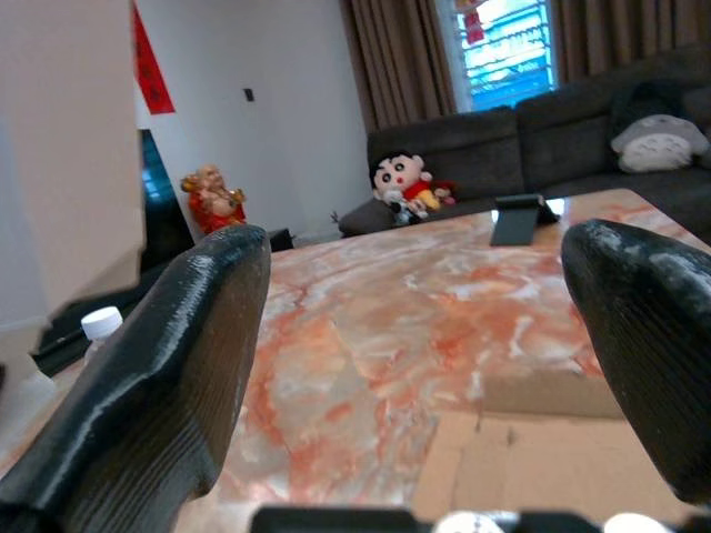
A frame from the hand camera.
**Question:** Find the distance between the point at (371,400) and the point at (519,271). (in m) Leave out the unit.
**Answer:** 0.291

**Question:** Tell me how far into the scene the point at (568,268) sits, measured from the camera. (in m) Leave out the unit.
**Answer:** 0.098

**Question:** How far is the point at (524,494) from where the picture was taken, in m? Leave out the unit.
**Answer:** 0.253

